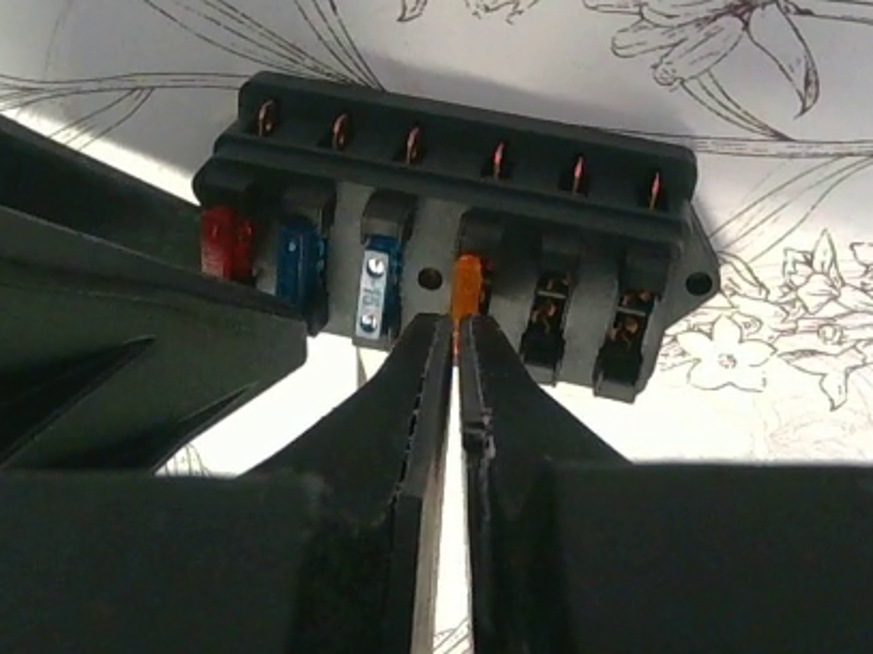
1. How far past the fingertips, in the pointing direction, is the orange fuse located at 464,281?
1.0 cm
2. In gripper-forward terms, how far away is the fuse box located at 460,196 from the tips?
2.4 cm
